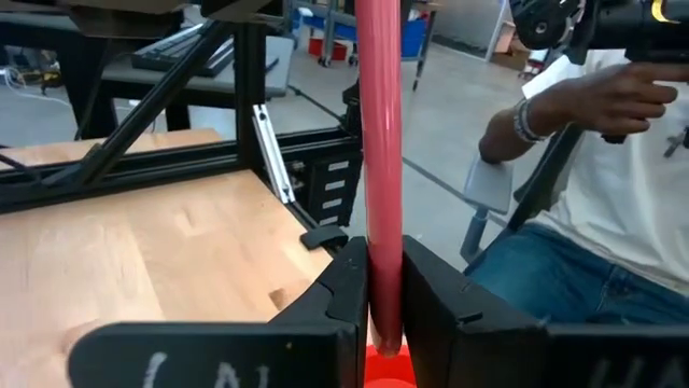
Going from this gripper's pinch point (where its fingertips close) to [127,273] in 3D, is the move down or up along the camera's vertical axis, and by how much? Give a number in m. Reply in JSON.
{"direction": "down", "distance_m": 0.058}

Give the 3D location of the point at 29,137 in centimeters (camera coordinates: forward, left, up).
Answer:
(204.9, 188.9, 35.6)

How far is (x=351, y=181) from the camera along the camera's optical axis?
2.306 ft

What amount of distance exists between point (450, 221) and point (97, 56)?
167.6 cm

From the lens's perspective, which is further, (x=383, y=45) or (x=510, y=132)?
(x=510, y=132)

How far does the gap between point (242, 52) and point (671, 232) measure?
851mm

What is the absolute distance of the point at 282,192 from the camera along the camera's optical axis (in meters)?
0.503

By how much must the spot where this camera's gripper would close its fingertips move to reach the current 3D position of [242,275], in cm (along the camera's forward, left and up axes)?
(26.3, 12.2, -6.4)

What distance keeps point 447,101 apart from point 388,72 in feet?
13.171

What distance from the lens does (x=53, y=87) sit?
2.708 m

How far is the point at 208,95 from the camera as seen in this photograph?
693 mm

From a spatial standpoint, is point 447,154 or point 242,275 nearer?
point 242,275

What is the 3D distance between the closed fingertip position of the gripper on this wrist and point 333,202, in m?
0.588

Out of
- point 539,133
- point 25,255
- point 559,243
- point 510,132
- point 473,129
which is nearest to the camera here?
point 25,255

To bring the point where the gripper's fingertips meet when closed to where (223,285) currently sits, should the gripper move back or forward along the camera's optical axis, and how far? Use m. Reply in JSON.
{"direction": "forward", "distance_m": 0.248}

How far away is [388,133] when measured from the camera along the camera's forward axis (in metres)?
0.081

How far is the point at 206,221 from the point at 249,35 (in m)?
0.250

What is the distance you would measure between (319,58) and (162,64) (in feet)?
14.935

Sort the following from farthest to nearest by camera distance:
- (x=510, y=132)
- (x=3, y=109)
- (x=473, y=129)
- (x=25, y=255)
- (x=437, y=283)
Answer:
(x=473, y=129) > (x=3, y=109) > (x=510, y=132) > (x=25, y=255) > (x=437, y=283)

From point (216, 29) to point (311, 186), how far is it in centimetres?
29.9

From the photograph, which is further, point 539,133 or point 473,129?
point 473,129

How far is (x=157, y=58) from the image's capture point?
67.7 centimetres

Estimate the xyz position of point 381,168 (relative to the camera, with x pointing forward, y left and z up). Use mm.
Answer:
(84, -8, 7)

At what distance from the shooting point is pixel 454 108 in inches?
143.81

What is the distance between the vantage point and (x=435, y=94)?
3.996 meters

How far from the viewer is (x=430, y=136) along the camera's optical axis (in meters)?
2.837

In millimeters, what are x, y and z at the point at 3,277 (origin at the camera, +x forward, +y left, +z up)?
(324, 322, -75)
